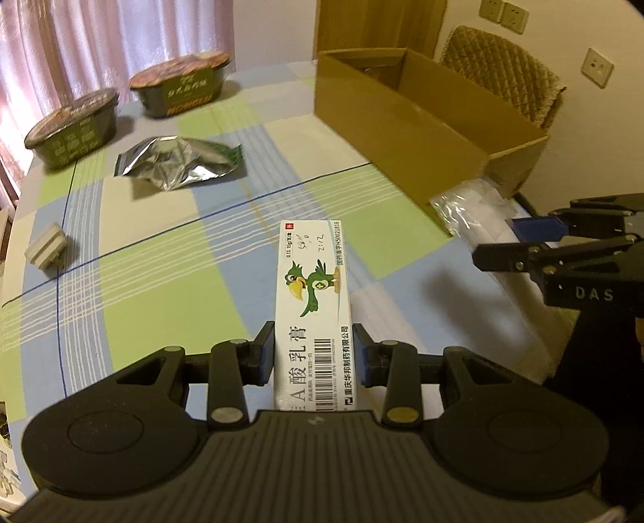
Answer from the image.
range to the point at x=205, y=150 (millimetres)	363
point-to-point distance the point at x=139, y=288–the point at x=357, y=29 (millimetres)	839
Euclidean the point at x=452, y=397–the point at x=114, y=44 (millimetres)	1621
